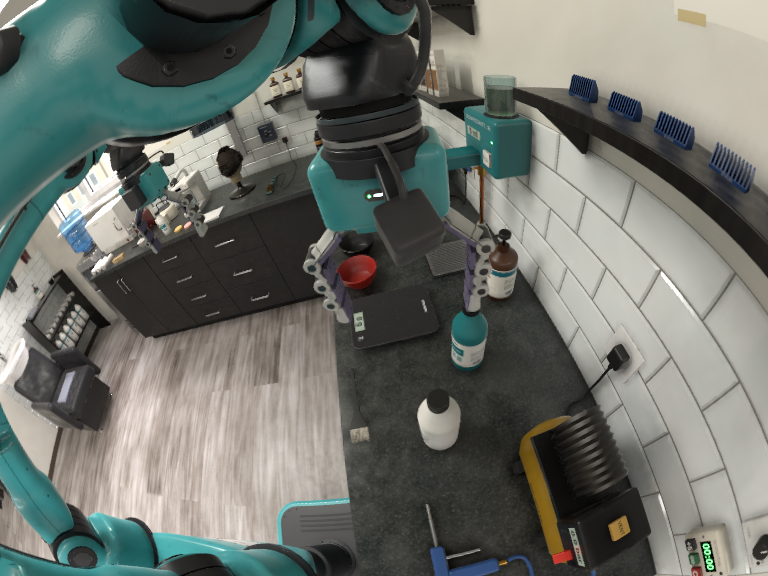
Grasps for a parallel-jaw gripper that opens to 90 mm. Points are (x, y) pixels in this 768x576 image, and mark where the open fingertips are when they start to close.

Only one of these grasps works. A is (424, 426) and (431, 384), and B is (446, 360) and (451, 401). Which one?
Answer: A

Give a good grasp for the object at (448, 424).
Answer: [[416, 422], [463, 413]]

